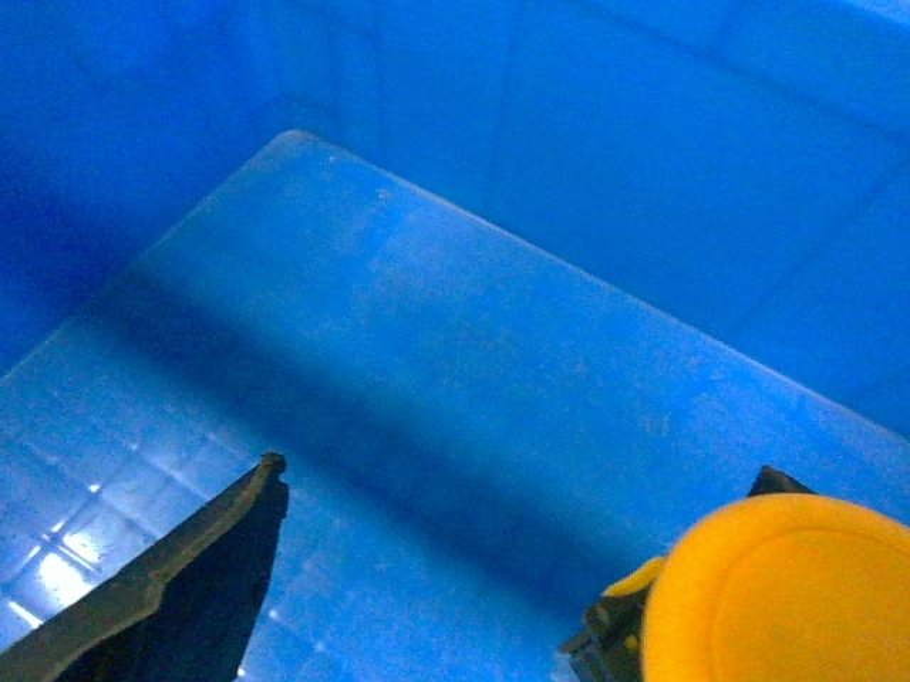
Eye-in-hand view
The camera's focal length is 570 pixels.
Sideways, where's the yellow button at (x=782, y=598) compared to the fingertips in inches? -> To be in line with the yellow button at (x=782, y=598), the fingertips should slide 1.1 in right.
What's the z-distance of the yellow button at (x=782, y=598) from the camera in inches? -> The yellow button at (x=782, y=598) is at a depth of 2.5 in.
